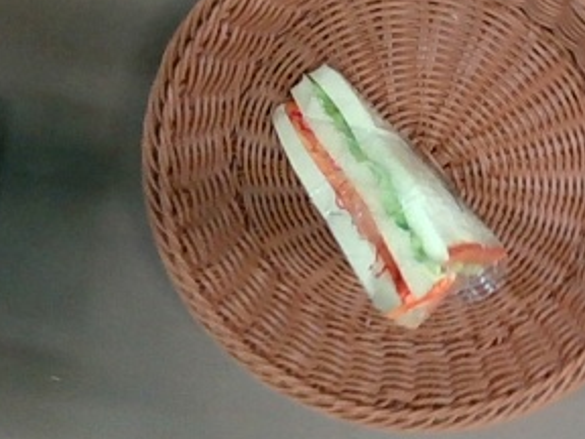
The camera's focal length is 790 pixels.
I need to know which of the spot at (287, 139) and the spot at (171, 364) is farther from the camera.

the spot at (171, 364)

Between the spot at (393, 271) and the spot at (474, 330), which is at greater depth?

the spot at (474, 330)

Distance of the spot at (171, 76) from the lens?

about 423 millimetres

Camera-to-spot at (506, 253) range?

about 450 millimetres

